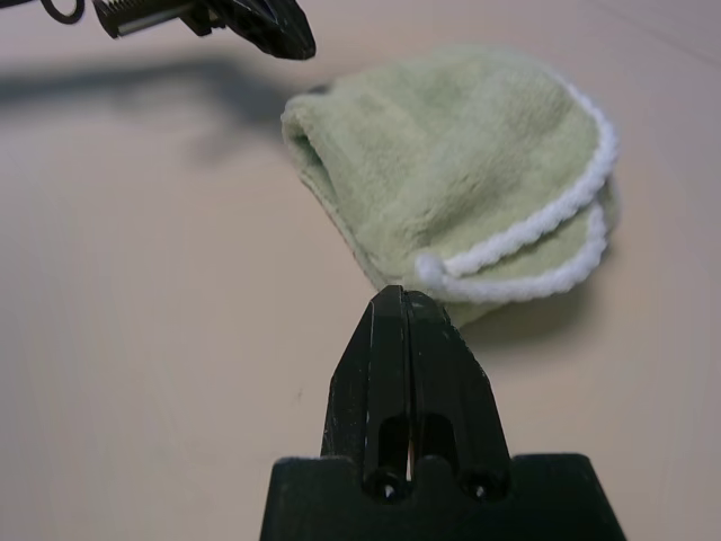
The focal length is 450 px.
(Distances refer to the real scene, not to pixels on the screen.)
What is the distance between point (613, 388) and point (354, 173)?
0.483 feet

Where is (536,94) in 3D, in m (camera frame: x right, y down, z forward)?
(0.081, -0.079, 0.197)

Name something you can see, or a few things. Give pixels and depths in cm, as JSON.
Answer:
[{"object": "towel", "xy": [451, 179], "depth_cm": 18.7}]

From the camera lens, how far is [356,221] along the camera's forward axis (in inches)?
8.28

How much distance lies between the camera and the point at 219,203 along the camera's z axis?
0.24 metres

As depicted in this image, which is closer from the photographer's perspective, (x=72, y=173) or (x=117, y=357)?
(x=117, y=357)

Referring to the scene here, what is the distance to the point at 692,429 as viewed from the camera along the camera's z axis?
6.87 inches

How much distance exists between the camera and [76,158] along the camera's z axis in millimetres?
258

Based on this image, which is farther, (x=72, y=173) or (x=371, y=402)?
(x=72, y=173)

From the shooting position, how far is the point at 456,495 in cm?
6.0

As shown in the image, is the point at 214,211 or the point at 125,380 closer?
the point at 125,380

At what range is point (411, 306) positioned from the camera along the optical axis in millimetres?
105

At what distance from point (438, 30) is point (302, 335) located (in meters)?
0.31

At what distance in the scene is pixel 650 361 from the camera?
19.2cm

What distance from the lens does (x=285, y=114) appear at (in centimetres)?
25.3

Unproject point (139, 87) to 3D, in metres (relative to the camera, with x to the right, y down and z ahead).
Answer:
(-0.151, -0.127, 0.305)

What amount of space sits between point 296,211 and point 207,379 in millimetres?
101

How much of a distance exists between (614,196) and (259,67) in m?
0.25
